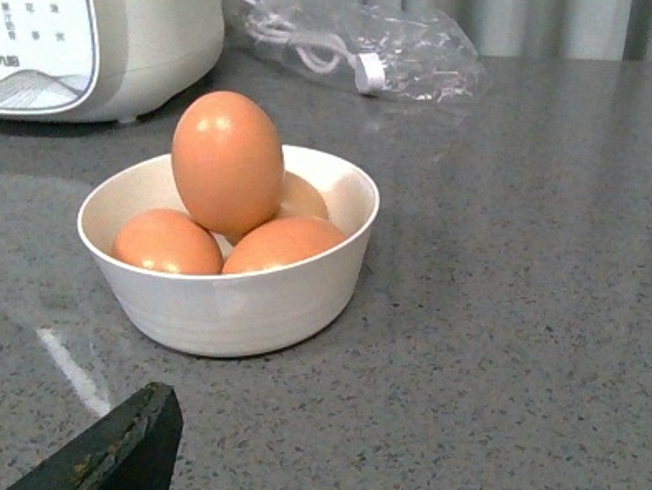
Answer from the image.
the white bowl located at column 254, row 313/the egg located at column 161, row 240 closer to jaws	The white bowl
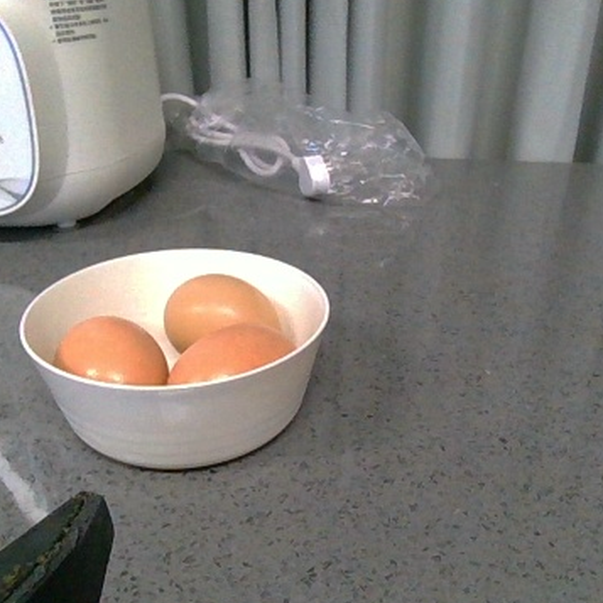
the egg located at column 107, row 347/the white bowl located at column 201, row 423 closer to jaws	The white bowl
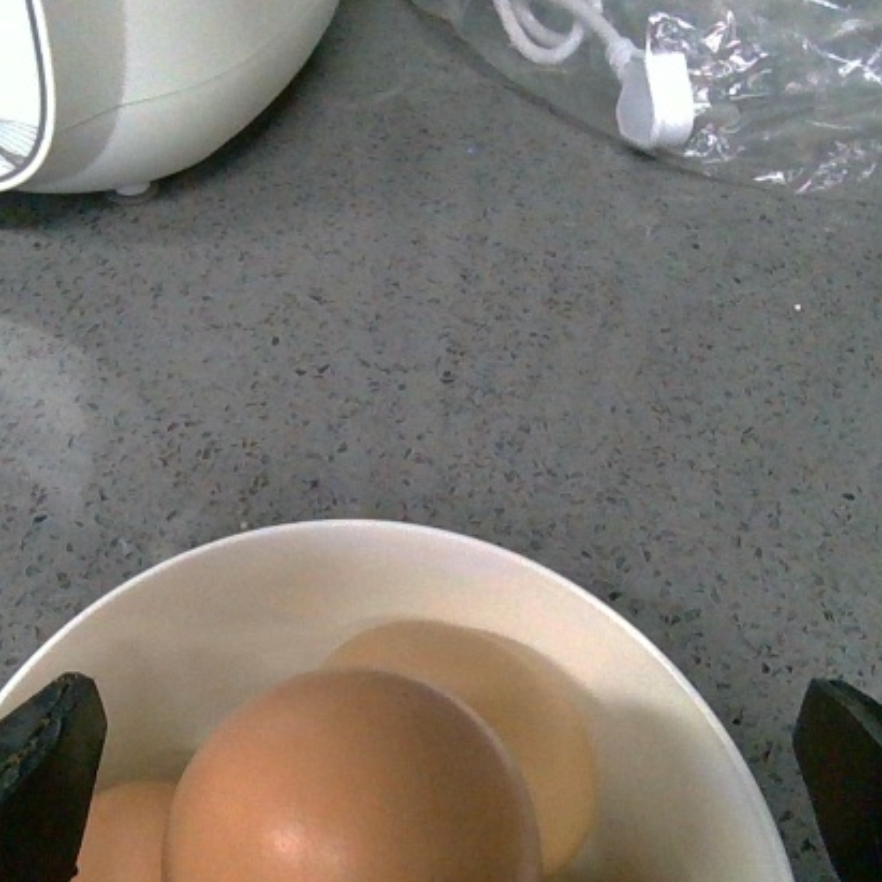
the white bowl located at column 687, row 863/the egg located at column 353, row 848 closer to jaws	The egg
